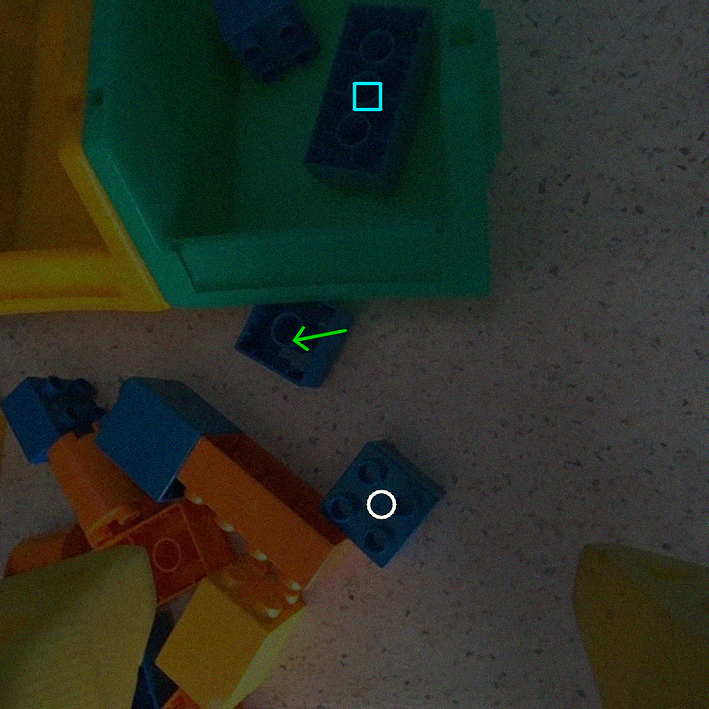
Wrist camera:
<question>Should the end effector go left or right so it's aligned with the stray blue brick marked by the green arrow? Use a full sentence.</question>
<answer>Relative to the end effector, the stray blue brick marked by the green arrow falls on the left.</answer>
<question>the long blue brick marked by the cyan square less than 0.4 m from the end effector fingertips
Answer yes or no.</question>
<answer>Yes.</answer>
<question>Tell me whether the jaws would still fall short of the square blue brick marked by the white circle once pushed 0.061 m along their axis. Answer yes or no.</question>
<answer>Yes.</answer>
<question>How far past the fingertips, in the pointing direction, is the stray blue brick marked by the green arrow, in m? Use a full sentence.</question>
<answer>Along where the gripper points, the separation between its tips and the stray blue brick marked by the green arrow is 0.132 m.</answer>
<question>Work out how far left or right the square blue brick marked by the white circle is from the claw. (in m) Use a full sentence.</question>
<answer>The left-right offset of the square blue brick marked by the white circle with respect to the end effector is 0.008 m right.</answer>
